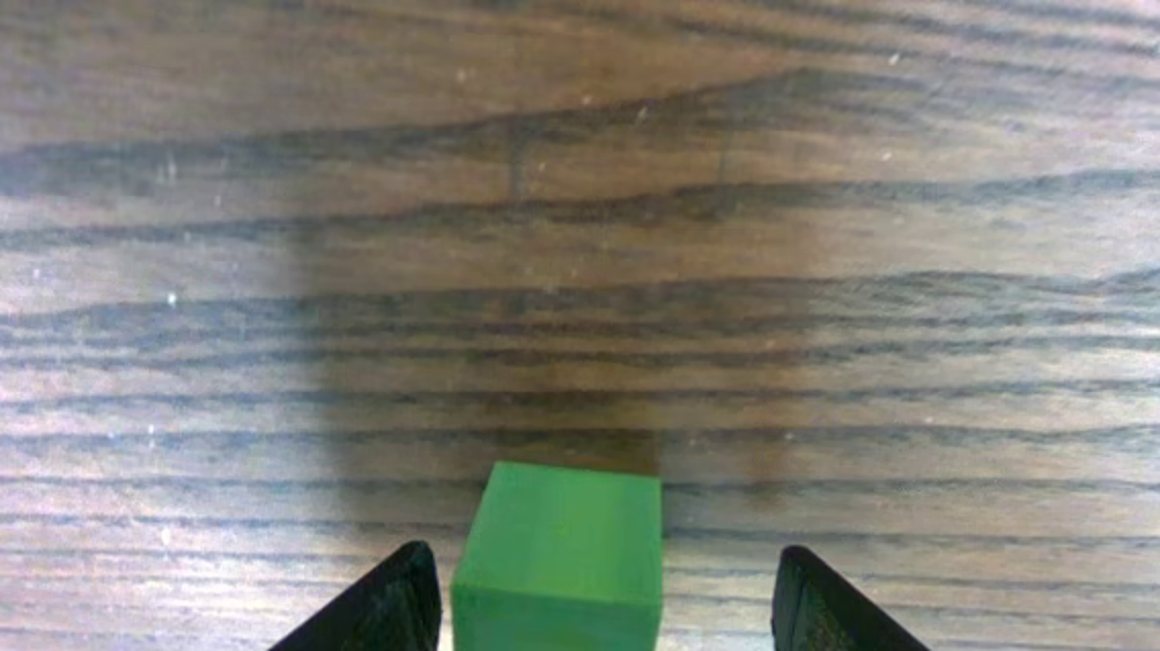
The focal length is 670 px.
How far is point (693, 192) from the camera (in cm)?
8.4
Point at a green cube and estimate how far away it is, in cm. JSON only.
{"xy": [556, 594], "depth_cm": 7.8}
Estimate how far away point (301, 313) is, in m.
0.093
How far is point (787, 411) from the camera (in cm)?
9.6
